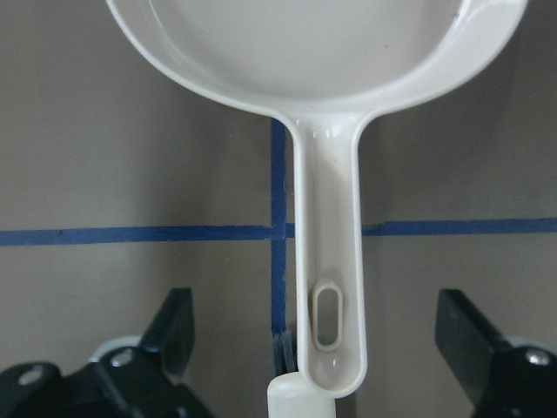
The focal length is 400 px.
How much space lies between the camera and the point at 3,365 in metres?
0.255

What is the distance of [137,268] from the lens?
254 mm

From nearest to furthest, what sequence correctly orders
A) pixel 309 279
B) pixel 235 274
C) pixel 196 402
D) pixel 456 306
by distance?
pixel 196 402
pixel 456 306
pixel 309 279
pixel 235 274

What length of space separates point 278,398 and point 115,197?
0.498 ft

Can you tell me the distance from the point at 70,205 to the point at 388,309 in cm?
21.3

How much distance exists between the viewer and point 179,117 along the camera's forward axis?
24.5 cm

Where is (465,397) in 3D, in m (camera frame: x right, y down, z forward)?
(0.125, 0.129, 0.274)

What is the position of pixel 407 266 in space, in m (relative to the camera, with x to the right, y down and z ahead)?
(0.082, 0.039, 0.263)

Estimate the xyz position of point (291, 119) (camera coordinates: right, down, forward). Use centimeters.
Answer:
(0.5, -4.3, 19.8)

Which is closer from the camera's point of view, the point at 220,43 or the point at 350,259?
the point at 350,259

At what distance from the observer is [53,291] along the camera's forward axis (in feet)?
0.829

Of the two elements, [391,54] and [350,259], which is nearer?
[350,259]

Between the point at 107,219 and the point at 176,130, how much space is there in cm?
7.0

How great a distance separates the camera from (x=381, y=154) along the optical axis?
0.255m

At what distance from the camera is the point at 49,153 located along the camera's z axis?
24.4 cm

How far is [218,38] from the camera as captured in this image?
9.30 inches

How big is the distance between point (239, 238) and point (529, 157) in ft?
0.639

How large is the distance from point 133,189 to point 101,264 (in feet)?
0.169

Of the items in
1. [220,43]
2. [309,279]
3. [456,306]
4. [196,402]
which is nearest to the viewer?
[196,402]

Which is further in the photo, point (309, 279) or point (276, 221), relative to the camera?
point (276, 221)

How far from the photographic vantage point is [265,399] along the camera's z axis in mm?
266

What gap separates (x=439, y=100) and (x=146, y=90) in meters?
0.181

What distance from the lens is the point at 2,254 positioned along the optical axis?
249 millimetres
